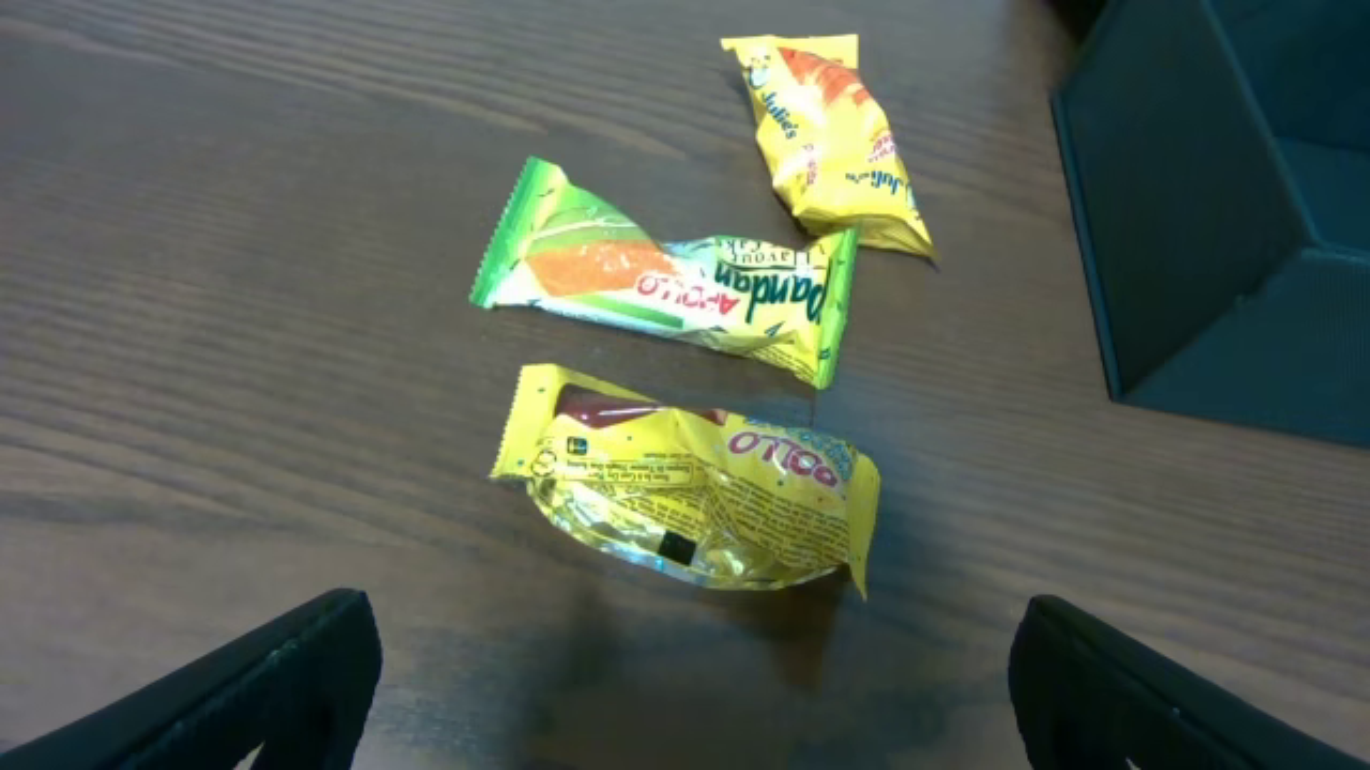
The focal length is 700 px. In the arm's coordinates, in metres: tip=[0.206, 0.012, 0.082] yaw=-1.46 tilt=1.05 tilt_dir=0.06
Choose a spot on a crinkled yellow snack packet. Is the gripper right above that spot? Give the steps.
Crinkled yellow snack packet: pixel (716, 495)
Going straight down, the gripper lands at: (646, 728)
Gap right in the picture: about 0.015 m
Gap up in the picture: about 0.054 m
Picture right, in the arm's axes = (cos(yaw), sin(yaw)) = (cos(-1.46), sin(-1.46)) = (0.111, -0.994)
Picture up, in the arm's axes = (-sin(yaw), cos(yaw)) = (0.994, 0.111)
Move = gap right * picture right + gap up * picture up = 0.015 * (0.111, -0.994) + 0.054 * (0.994, 0.111) = (0.055, -0.009) m
Target = tip + move = (0.206, 0.012) + (0.055, -0.009) = (0.261, 0.003) m
Distance to move = sqrt(0.055^2 + (-0.009)^2) = 0.056 m
Lined up (within 0.02 m)? 0.056 >= 0.02, so no
